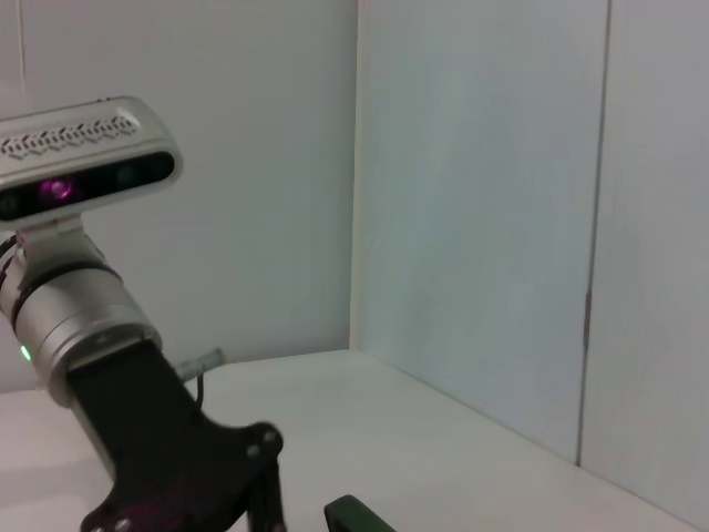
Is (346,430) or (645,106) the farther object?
(346,430)

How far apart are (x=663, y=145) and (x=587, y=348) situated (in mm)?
178

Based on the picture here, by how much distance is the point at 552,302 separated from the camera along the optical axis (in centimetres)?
59.9

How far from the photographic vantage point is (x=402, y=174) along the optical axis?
2.548ft

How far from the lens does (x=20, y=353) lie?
0.713 meters

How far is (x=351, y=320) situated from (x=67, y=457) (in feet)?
1.357

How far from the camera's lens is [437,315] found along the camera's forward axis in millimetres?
745

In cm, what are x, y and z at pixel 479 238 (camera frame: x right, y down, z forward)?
(11.8, -3.0, 67.4)

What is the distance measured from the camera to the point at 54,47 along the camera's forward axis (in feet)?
2.236

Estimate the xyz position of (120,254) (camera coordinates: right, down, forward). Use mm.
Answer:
(-268, -16, 747)

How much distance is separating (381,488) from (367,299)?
1.162 feet

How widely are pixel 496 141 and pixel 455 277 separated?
0.497ft

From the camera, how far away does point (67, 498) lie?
1.646 feet

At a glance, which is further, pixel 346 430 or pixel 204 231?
pixel 204 231

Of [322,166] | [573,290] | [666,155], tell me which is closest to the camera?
[666,155]

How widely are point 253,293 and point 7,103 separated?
331mm

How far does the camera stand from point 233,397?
0.716m

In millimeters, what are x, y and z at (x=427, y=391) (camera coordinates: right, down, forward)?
(73, 139, 755)

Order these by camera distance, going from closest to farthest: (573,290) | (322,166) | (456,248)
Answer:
(573,290), (456,248), (322,166)

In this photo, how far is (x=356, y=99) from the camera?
0.849m

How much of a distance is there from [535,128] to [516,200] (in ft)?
0.222

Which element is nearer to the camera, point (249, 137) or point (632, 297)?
point (632, 297)

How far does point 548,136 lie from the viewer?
0.585 m
